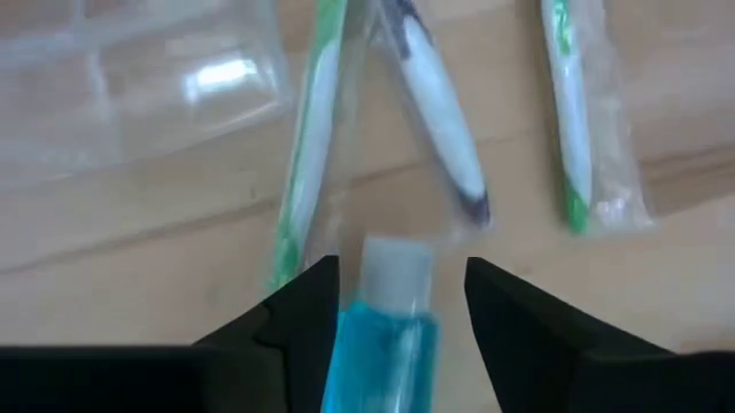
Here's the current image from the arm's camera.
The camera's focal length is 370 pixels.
what is distance of point (38, 36) to the camera
[centimeters] Roughly is fine.
I'd say 11 cm.
Is the blue toothpaste tube @ (381, 334) at less than 30 cm from the camera? Answer yes or no.
Yes.
I want the one farther from the camera, point (710, 318) or point (211, 92).
Point (710, 318), I'd say.
What's the camera depth reading for point (682, 157)? [centimeters] Roughly is fine.
Point (682, 157) sits about 13 cm away.
